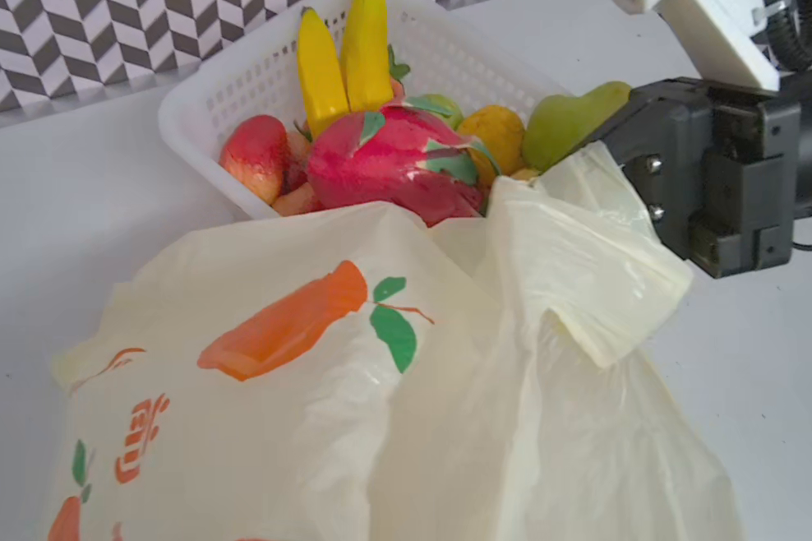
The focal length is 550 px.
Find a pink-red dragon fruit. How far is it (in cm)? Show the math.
Pixel: (394, 154)
Opposite edges: (312, 147), (477, 175)
Apparent size = √((477 - 312)² + (175 - 147)²) = 167 px
Physical size ≈ 11.4 cm
Distance from the camera = focal length × physical size / apparent size = 550 × 11.4 / 167 = 37.5 cm
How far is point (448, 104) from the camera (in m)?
0.50
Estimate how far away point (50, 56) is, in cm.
51.3
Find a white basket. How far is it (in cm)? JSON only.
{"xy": [246, 82], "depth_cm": 44.2}
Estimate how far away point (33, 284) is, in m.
0.44
